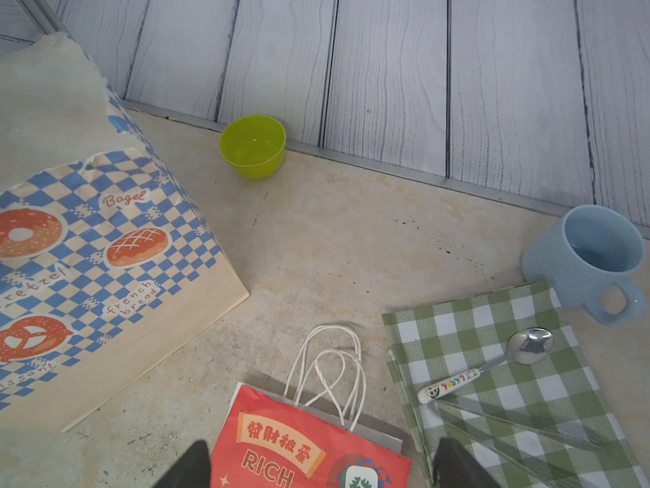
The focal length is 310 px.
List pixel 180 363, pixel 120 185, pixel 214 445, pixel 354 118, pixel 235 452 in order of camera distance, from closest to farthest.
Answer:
pixel 120 185 → pixel 235 452 → pixel 214 445 → pixel 180 363 → pixel 354 118

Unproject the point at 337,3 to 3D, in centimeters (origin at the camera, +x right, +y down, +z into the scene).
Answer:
(1.9, -34.1, 50.2)

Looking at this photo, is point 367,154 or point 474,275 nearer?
point 474,275

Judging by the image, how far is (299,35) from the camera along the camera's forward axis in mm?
518

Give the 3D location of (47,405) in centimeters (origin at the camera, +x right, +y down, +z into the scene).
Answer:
(-29.6, 16.0, 31.5)

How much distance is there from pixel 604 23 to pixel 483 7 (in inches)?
6.33

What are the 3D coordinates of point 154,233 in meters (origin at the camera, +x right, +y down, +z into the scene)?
(-0.144, -0.007, 0.263)

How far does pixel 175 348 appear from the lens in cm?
40.0

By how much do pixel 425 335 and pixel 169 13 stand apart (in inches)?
24.98

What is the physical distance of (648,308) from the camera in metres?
0.39

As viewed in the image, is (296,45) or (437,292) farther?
(296,45)

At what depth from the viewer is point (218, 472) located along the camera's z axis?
31.2 centimetres

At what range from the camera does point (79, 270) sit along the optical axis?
0.24 meters

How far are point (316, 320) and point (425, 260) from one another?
17.6 centimetres

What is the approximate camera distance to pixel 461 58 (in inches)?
18.71

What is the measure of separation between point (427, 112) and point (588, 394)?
399mm

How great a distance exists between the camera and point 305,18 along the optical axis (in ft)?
1.68

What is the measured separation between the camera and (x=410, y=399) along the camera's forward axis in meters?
0.34

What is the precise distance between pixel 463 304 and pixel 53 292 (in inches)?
16.45

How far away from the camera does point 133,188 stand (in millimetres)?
227

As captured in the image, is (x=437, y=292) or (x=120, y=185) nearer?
(x=120, y=185)

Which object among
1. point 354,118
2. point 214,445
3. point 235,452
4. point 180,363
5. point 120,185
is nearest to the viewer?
point 120,185

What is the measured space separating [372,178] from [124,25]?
0.50 meters
